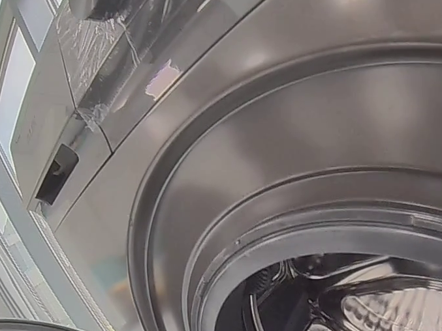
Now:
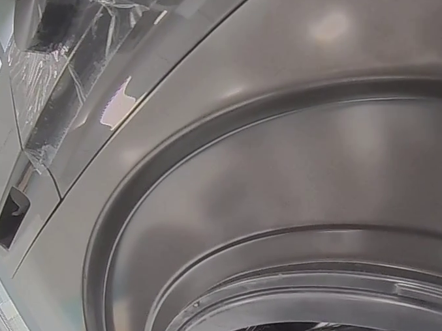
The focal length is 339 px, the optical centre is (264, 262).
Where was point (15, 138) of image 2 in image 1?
[67, 100]
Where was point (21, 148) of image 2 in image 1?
[74, 107]
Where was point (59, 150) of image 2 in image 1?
[111, 108]
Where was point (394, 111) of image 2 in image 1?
[410, 72]
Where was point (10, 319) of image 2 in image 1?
[36, 285]
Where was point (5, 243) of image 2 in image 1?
[49, 199]
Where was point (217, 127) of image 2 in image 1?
[261, 84]
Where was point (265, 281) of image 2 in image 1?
[299, 218]
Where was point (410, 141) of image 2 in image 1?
[422, 96]
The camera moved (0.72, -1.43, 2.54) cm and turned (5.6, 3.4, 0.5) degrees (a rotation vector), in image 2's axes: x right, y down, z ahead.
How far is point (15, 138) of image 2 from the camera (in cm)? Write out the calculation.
Same point in image 1: (67, 100)
Lens distortion: too large to triangulate
Estimated depth: about 17.9 cm
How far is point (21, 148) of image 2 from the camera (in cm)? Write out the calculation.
Same point in image 1: (74, 107)
Lens distortion: too large to triangulate
Estimated depth: about 17.5 cm
